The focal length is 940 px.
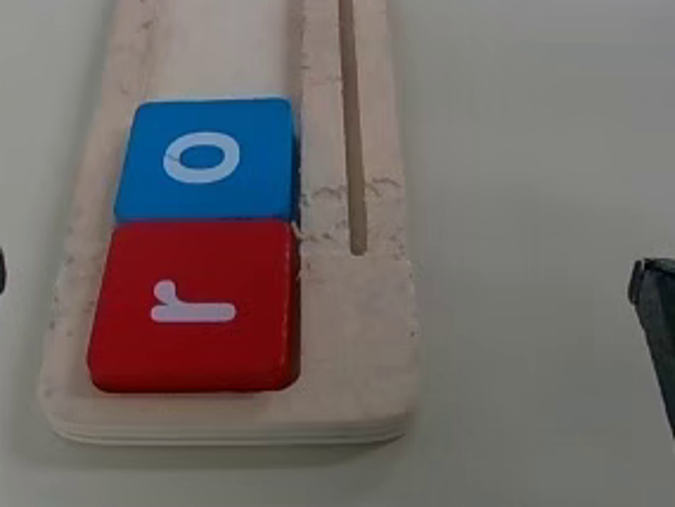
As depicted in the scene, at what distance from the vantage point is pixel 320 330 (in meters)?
0.156

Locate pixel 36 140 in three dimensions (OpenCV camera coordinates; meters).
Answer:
(-0.067, -0.025, 0.205)

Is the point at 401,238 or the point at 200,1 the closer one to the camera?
the point at 401,238

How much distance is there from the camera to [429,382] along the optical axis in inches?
6.25

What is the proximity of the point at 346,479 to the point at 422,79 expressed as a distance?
3.72 inches

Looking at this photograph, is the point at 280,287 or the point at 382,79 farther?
the point at 382,79

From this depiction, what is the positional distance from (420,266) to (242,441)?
0.047 meters

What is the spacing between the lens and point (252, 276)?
15.5cm

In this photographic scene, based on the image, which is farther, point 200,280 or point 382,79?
point 382,79

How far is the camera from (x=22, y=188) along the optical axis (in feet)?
0.645

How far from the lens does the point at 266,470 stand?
152 millimetres

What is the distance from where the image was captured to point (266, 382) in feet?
0.476

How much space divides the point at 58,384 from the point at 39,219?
2.07 inches

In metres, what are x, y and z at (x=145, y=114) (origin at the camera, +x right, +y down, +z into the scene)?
(-0.038, -0.027, 0.181)

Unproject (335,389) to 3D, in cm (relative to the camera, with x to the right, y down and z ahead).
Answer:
(-0.1, 2.1, 14.9)

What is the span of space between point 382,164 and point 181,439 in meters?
0.066

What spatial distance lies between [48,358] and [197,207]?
37 millimetres

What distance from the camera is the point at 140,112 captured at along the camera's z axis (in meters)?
0.181

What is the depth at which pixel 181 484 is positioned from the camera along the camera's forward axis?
15.0 centimetres

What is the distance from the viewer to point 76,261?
16.9 centimetres

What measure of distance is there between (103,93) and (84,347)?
71 millimetres
